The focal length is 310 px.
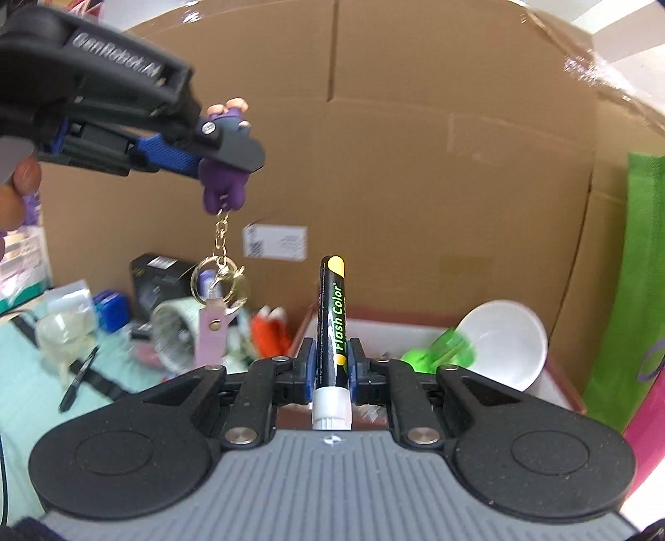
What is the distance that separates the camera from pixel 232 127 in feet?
0.46

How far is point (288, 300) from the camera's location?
0.36 m

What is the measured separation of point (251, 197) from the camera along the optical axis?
1.063 feet

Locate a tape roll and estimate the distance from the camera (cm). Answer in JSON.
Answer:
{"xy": [175, 337], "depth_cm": 32.9}

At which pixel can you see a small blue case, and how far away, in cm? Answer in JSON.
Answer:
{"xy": [109, 310], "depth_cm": 41.5}

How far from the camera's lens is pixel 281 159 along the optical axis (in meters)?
0.30

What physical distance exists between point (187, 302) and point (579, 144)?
1.564ft

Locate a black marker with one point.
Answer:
(331, 325)

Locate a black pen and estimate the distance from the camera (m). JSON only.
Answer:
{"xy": [79, 379], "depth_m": 0.297}

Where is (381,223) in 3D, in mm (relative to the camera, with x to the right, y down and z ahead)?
(47, -51, 313)

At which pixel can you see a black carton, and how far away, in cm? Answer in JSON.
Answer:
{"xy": [156, 279], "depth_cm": 36.4}

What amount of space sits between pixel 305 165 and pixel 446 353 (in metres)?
0.23

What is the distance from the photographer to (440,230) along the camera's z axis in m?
0.31

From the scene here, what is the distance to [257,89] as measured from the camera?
28.1cm

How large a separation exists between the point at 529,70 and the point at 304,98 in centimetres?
24.4

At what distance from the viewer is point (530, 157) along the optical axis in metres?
0.26

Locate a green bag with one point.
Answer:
(644, 291)

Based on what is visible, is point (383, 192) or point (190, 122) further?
point (383, 192)

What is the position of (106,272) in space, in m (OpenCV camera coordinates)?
(-0.402, -0.002, 0.436)

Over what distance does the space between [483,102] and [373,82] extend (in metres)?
0.11

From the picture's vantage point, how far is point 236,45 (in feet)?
0.87

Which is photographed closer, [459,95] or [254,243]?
[459,95]
